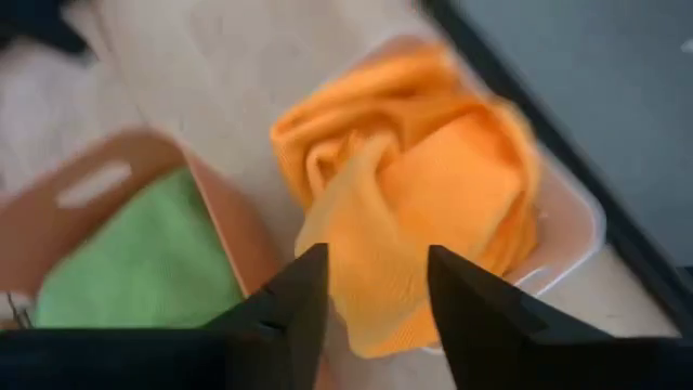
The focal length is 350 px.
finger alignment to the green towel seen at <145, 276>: 162 mm to the left, then 92 mm down
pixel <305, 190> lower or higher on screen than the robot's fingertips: higher
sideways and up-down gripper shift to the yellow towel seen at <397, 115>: 22 mm to the right, then 24 mm up
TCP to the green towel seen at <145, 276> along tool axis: 128 mm
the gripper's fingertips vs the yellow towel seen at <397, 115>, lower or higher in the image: lower
